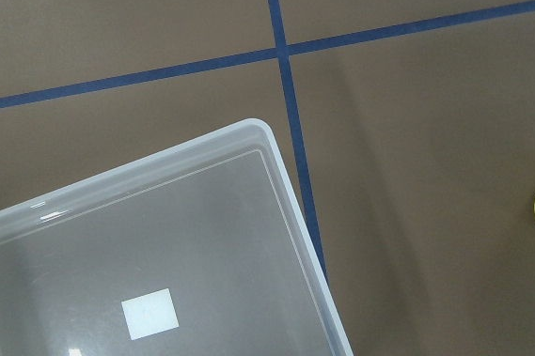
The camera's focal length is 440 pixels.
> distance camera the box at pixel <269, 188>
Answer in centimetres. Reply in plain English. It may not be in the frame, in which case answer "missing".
Around 38.8 centimetres.
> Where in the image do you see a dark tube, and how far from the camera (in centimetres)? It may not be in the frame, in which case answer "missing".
missing
